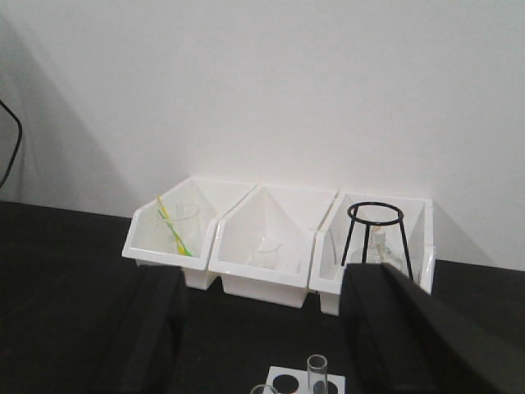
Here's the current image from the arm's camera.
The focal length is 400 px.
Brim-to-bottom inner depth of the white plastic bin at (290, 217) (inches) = 4.4
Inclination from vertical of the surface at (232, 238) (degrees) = 5
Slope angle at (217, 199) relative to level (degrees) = 86
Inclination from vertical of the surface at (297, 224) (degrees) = 6
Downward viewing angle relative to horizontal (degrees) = 21
